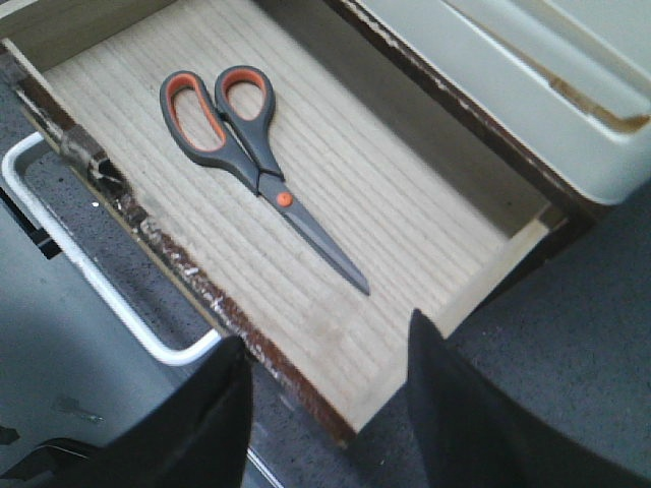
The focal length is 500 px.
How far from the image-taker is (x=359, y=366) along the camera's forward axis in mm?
284

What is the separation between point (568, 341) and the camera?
1.418 ft

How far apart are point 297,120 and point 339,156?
41 mm

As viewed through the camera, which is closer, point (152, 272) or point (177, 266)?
point (177, 266)

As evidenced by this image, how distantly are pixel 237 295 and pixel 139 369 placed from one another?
1.057 metres

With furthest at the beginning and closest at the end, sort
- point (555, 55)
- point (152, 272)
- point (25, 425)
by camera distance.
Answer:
point (25, 425) → point (152, 272) → point (555, 55)

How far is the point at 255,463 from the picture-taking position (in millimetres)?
343

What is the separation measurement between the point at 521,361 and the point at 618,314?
10.9 cm

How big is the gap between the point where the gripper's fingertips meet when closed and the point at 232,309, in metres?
0.117

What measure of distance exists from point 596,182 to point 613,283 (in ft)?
0.919

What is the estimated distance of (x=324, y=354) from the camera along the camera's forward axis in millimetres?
285

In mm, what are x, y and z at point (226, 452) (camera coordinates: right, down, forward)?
(-17, 39, 89)

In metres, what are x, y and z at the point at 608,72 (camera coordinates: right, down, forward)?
(0.113, -0.063, 0.199)

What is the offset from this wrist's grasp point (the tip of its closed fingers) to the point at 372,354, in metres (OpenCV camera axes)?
(0.026, 0.038, 0.172)

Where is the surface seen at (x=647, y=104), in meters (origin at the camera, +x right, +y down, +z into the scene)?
(0.125, -0.049, 0.195)

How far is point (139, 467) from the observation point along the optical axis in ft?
0.216

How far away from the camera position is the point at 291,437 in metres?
0.371

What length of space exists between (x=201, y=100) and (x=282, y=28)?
3.81 inches

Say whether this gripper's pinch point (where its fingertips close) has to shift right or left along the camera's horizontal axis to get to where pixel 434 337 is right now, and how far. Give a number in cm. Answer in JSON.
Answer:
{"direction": "right", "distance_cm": 2.1}

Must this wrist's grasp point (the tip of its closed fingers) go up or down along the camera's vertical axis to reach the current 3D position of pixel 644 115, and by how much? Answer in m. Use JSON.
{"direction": "up", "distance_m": 0.078}

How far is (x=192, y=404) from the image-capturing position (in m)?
0.082

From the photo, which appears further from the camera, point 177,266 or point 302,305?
point 302,305

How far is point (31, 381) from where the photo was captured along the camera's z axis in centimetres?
118.3

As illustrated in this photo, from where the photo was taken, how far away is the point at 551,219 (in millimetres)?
266

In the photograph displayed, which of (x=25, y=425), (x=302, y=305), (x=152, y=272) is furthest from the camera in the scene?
(x=25, y=425)

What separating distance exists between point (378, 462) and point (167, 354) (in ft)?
0.662

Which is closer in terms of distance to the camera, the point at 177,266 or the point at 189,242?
the point at 177,266
